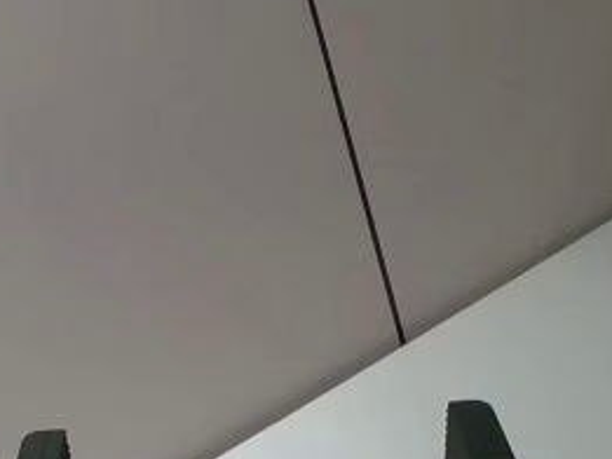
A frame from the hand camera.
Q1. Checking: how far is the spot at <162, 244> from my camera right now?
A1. 21 inches.

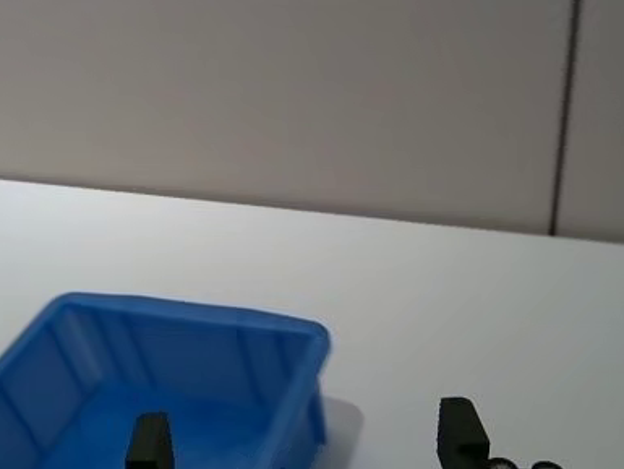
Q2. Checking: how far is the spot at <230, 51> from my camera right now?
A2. 20 inches.

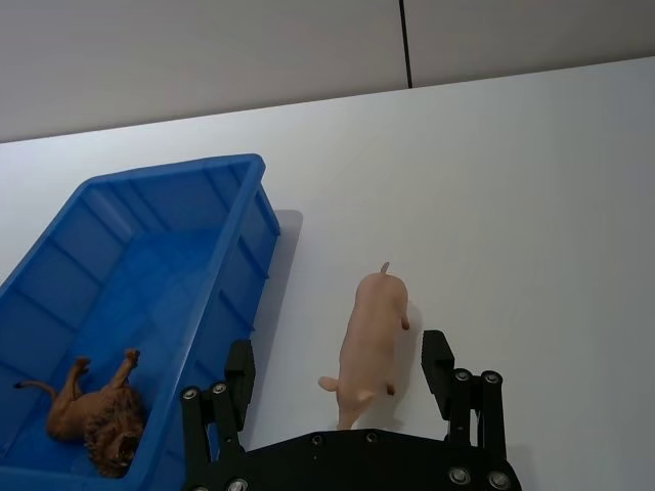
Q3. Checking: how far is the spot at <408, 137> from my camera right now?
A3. 16 inches.

